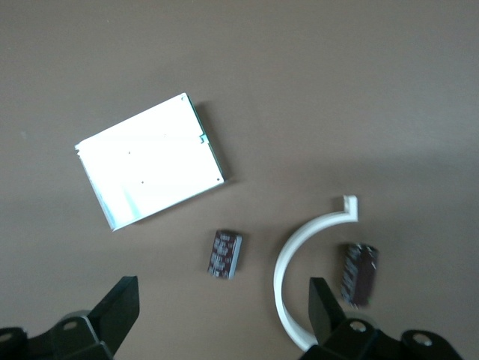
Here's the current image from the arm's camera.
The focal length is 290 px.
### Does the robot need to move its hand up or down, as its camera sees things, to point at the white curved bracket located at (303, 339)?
Move down in the image.

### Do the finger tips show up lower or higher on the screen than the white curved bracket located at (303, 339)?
In the picture, the finger tips appear higher than the white curved bracket located at (303, 339).

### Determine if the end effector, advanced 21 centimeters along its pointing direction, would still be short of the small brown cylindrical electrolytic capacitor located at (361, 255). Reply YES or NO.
NO

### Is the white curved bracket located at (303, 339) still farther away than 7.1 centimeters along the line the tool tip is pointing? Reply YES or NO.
YES

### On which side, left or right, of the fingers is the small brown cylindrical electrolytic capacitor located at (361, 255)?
Right, I think.

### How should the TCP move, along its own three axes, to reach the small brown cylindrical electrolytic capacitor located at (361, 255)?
It's 13.5 centimeters to the right, 2.5 centimeters down and 13.5 centimeters forward in the gripper's frame.

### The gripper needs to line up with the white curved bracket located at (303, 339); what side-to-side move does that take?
I'd say 7.7 centimeters to the right.

